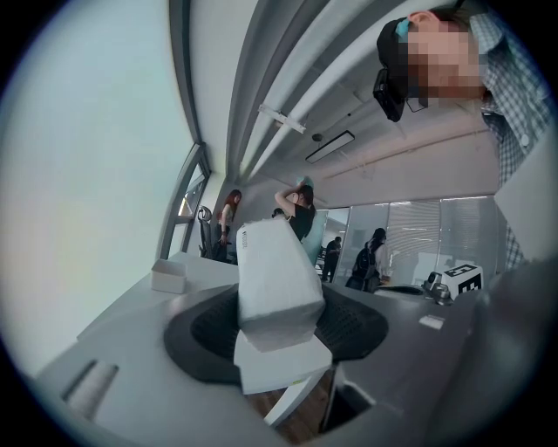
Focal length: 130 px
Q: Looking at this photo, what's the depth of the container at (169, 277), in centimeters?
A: About 34.7 cm
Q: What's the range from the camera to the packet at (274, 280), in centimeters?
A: About 8.3 cm
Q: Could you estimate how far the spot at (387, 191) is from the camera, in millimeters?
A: About 2591 mm
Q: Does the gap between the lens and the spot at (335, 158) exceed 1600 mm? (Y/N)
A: Y
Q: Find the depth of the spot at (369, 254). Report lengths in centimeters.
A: About 165.2 cm
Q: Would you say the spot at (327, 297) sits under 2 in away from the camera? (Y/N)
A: N
